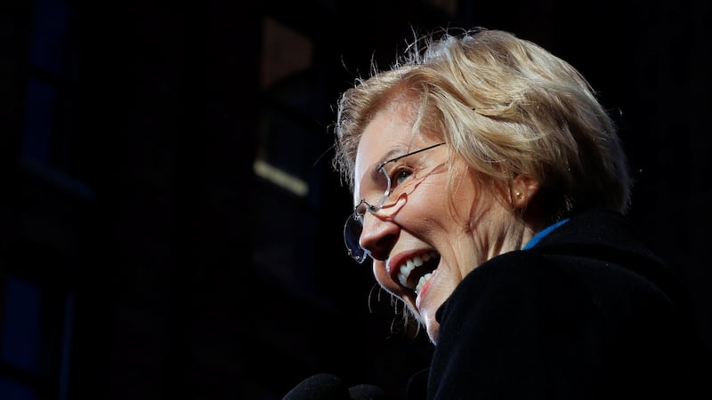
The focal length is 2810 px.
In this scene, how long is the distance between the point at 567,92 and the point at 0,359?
50.5ft

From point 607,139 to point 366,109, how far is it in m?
0.92

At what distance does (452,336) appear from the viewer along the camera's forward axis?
4957 millimetres

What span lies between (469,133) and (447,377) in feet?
4.50

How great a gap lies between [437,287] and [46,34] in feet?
58.2

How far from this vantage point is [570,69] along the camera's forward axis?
6465mm

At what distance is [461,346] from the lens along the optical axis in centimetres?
486

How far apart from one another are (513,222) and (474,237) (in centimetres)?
10

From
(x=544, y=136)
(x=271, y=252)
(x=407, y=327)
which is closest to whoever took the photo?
(x=544, y=136)

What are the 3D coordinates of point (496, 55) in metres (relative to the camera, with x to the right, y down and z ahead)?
(0.32, -0.33, 6.41)

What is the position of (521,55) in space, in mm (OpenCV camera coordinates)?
(375, -329, 6398)

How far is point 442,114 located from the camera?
633 cm

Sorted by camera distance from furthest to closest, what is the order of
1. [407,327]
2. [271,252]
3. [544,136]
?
[271,252]
[407,327]
[544,136]

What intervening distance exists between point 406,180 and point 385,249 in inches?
6.5

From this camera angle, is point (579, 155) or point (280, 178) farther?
point (280, 178)

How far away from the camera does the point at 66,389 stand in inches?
866

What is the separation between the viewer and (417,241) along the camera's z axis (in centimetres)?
622

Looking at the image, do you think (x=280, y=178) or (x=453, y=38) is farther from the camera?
(x=280, y=178)

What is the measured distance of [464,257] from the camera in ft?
19.8

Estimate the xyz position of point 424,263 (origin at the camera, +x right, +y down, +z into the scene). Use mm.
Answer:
(152, 142, 6266)

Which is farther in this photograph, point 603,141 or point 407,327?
point 407,327

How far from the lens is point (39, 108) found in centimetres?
2316

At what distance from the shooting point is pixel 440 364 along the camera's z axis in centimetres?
494
